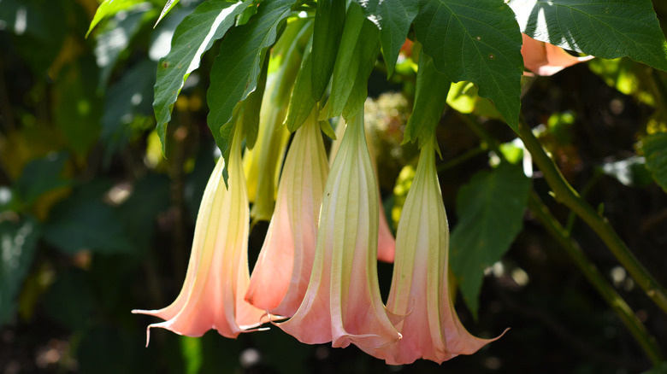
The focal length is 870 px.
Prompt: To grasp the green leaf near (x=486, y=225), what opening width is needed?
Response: 0.06 m

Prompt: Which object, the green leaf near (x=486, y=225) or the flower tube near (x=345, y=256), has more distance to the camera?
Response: the green leaf

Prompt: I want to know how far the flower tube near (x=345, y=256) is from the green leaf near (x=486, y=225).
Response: 0.27 m

